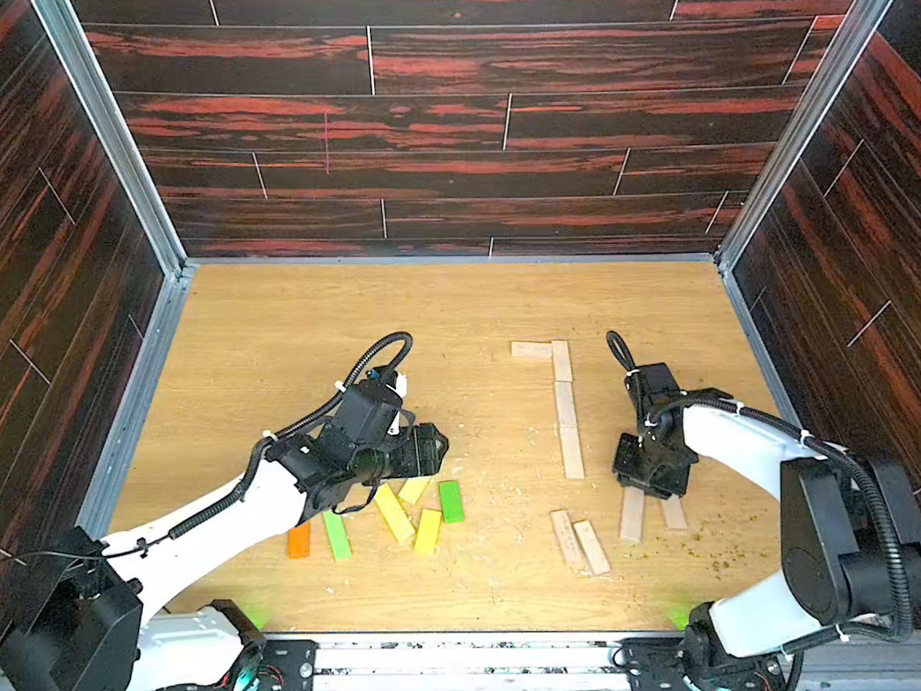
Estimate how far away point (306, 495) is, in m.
0.566
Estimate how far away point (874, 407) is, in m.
0.845
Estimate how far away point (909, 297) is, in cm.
77.8
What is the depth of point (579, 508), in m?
0.895
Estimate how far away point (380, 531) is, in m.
0.870
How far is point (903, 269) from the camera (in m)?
0.792
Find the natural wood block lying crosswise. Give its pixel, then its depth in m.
(520, 349), 1.060 m
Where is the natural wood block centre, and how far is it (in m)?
(568, 417), 0.981 m
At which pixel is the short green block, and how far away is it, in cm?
(451, 490), 90.0 cm
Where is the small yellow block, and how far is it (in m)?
(427, 537), 0.851 m
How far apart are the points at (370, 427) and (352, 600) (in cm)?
32.8
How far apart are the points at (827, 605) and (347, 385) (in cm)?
47.1
